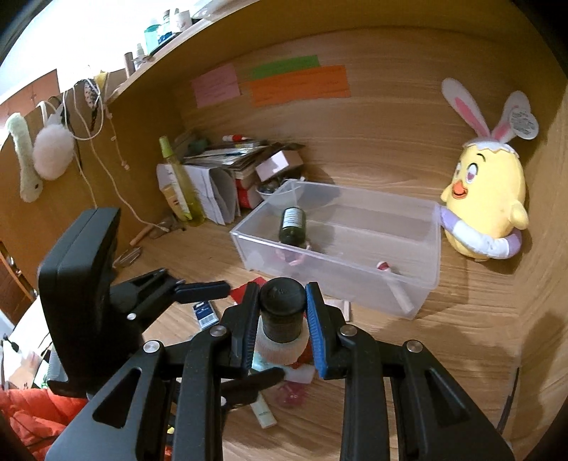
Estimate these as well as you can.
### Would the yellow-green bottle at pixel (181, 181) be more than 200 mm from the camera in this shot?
yes

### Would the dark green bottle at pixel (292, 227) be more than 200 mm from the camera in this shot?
yes

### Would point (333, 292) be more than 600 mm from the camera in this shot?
no

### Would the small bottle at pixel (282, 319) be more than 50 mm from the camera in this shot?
yes

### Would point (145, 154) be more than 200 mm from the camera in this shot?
yes

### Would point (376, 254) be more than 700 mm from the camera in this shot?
no

